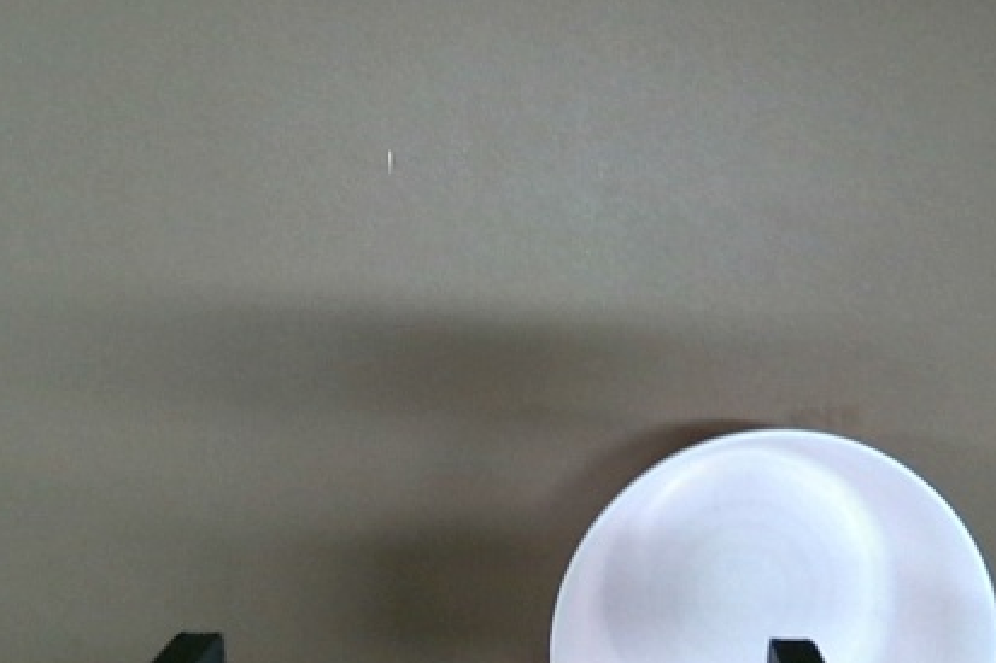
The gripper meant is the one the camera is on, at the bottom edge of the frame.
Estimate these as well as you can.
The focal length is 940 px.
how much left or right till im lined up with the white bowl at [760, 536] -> 0.072 m right.
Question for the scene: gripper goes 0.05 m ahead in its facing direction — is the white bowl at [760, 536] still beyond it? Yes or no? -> Yes.
